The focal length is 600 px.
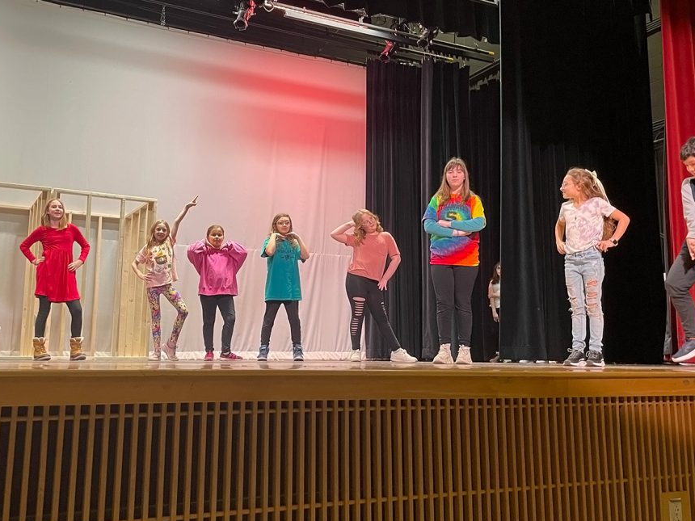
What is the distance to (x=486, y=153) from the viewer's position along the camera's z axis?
360 inches

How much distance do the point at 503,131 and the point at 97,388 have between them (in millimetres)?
5349

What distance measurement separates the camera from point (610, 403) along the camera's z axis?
2.80 m

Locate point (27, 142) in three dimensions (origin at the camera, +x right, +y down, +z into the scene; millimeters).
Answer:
(-3514, -1293, 6569)

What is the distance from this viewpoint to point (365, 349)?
26.7 ft

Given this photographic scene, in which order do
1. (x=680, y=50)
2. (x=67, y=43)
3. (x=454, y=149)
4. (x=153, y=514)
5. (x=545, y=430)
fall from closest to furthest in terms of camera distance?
(x=153, y=514) < (x=545, y=430) < (x=680, y=50) < (x=67, y=43) < (x=454, y=149)

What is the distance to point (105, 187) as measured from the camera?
6888 millimetres

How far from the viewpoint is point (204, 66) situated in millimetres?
7550

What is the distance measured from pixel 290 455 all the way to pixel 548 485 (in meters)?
1.17

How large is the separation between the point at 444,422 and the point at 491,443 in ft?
0.78

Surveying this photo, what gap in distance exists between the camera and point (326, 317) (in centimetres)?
795

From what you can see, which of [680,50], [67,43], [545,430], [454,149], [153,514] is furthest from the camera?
[454,149]

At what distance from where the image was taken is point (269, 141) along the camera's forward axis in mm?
7806

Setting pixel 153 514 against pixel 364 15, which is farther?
pixel 364 15

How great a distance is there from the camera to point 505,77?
613 centimetres

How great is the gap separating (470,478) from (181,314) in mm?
3229

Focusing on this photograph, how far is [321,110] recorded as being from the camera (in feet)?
26.9

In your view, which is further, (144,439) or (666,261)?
(666,261)

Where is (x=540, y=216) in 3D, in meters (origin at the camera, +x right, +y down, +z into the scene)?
(2.17, -0.49, 6.82)

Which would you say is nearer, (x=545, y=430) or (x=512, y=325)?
(x=545, y=430)

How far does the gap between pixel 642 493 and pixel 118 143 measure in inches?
250

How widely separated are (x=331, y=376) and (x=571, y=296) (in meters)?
2.70

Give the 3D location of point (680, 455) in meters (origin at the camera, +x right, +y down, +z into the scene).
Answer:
(1.58, 0.93, 2.86)
